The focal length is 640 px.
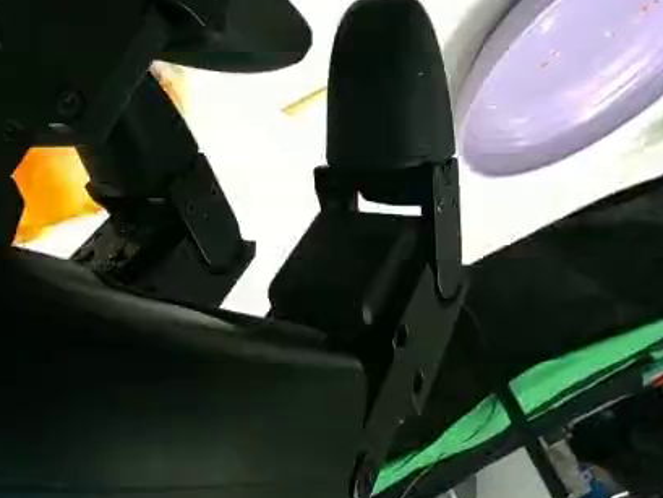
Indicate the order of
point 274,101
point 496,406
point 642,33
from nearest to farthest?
1. point 274,101
2. point 642,33
3. point 496,406

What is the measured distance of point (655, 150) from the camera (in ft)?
1.891

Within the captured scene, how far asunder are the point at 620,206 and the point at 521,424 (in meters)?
0.405

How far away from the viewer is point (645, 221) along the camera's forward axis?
101.0 centimetres

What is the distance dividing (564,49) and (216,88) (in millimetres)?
203

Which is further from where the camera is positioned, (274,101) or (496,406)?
(496,406)

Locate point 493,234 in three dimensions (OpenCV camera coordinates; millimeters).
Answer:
(151, -14, 584)

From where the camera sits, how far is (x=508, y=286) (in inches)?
39.57

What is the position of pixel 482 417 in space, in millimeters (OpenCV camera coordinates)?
(229, 255, 960)

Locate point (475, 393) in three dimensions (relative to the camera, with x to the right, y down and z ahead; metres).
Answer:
(0.210, 0.209, 0.919)

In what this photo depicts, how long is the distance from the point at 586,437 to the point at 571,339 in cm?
305.5

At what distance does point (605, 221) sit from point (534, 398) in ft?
1.049

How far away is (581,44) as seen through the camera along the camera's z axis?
1.148ft

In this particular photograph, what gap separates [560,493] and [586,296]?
307 millimetres

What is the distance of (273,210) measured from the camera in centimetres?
36.6

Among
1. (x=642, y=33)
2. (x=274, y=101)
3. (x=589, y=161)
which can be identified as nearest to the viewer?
(x=274, y=101)

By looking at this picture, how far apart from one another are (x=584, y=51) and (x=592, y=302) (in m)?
0.709

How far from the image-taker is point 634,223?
3.327 ft

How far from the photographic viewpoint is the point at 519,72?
34.6cm

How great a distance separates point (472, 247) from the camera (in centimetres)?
58.8

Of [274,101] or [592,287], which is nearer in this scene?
[274,101]

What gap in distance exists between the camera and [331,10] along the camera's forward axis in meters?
0.252
